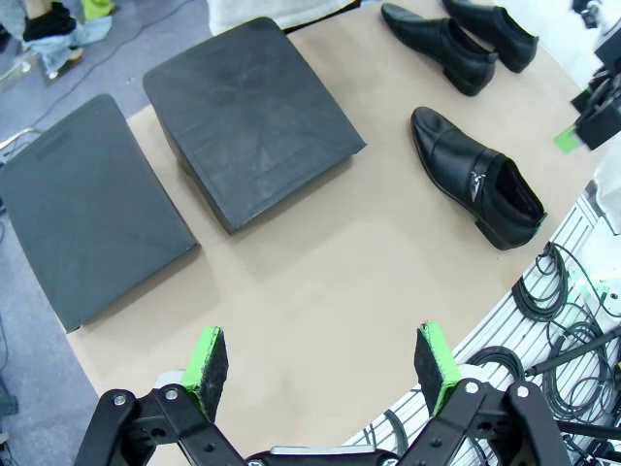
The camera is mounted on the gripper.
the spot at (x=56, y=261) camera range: 14.2 in
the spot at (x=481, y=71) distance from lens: 20.7 in
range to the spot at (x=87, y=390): 45.3 in
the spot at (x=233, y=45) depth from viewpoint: 17.1 in
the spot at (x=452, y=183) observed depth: 19.3 in
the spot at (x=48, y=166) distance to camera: 14.3 in
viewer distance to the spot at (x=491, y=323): 24.4 in
